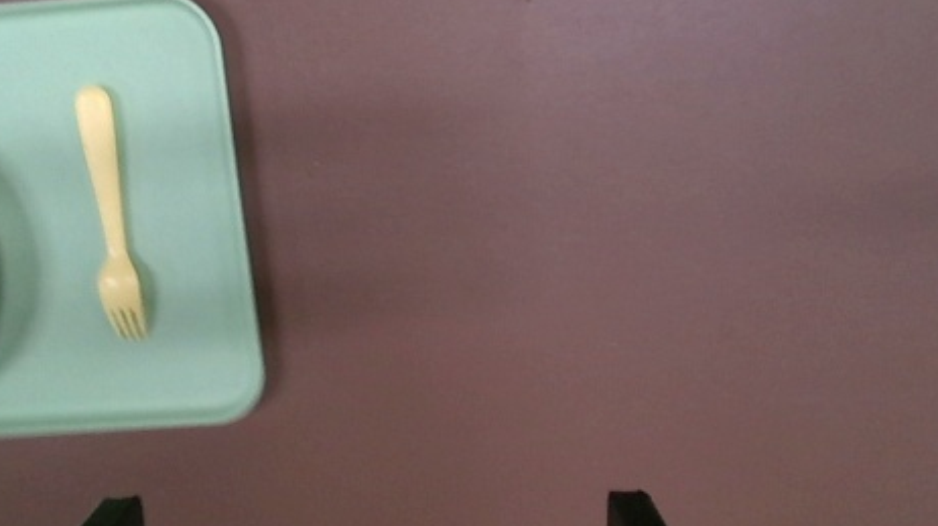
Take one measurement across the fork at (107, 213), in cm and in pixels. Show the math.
Physical span ≈ 15.7 cm
Edges: (87, 86), (127, 339)
Span in pixels = sqrt((127 - 87)^2 + (339 - 86)^2) = 256 px
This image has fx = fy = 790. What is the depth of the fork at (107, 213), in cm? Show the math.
Depth = focal length * physical span / span in pixels = 790 * 15.7 / 256 = 48.4 cm
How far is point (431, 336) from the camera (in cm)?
49.1
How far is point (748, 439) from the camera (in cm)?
49.9
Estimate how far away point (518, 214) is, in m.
0.472
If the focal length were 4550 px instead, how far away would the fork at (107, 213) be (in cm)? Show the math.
Depth = focal length * physical span / span in pixels = 4550 * 15.7 / 256 = 279.0 cm
